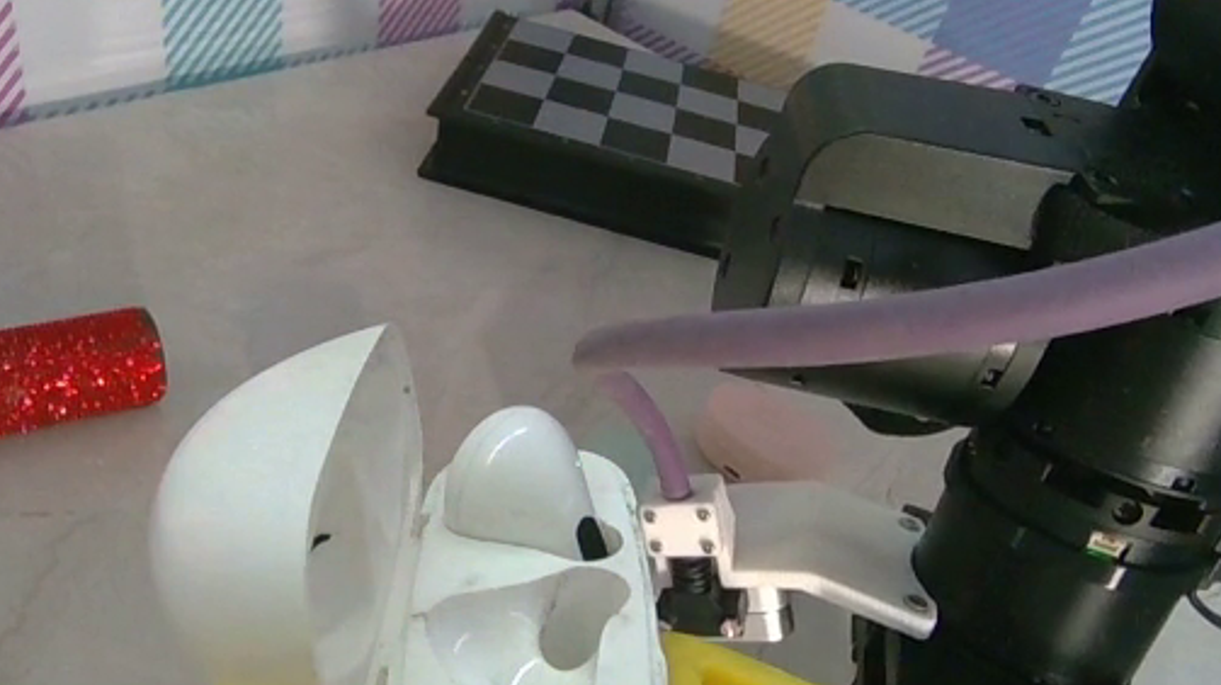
Which side edge of the image is the lid close to, left or right?
(1) right
(2) left
Answer: 2
Suppose someone at the camera is told the lid is rightward of the white seated earbud at (515, 477). Were they told the truth?
(1) no
(2) yes
Answer: 1
If the wrist turned the camera toward the white charging case at (326, 589), would it be turning right or left?
(1) left
(2) right
Answer: 1
